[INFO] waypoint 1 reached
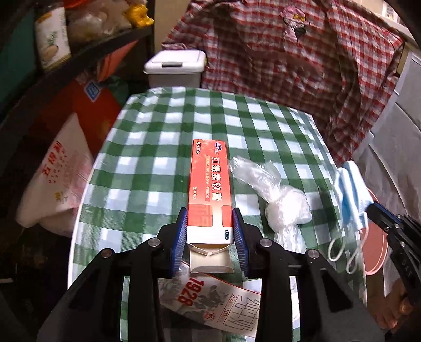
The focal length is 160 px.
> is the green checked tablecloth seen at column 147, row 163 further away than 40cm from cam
no
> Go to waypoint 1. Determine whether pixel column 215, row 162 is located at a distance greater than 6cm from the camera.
yes
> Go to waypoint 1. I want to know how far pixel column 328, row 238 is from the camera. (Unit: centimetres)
Roughly 18.5cm.
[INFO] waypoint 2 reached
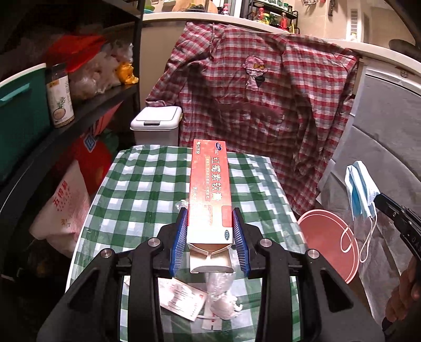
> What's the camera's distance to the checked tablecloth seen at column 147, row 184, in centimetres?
It's about 36.3cm away.
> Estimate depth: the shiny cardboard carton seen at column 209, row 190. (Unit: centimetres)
Looks like 13.0cm.
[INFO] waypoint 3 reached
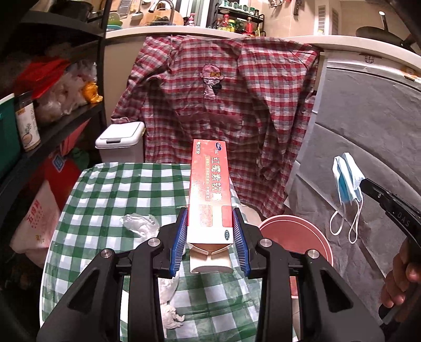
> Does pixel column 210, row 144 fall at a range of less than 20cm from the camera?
yes
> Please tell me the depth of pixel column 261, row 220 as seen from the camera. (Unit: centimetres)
Close to 75.9cm.
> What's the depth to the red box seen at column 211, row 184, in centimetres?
Looks like 13.2cm.
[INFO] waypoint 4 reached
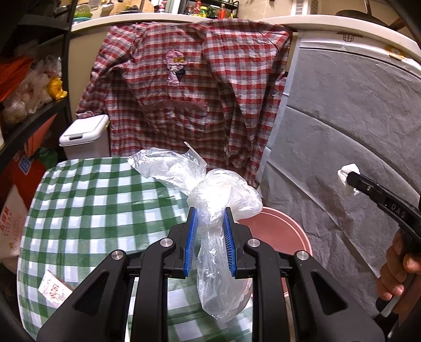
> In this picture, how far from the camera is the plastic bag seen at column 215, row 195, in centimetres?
That's 12.5cm.
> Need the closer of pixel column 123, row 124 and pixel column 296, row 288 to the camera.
pixel column 296, row 288
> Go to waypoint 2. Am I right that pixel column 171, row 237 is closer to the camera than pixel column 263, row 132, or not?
yes
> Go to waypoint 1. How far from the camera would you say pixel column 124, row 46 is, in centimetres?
Roughly 29.3cm.
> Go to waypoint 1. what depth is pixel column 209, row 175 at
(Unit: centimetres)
Roughly 13.8cm from the viewpoint.
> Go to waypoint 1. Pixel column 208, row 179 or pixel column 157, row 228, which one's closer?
Pixel column 208, row 179 is the nearer one.
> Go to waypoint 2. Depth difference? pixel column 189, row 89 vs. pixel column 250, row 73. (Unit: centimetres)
Depth difference is 10.9cm.
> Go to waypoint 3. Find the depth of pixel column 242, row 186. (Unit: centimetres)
79.4cm, roughly.
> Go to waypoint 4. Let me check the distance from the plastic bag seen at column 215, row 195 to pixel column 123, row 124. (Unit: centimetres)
Roughly 73.3cm in a straight line.
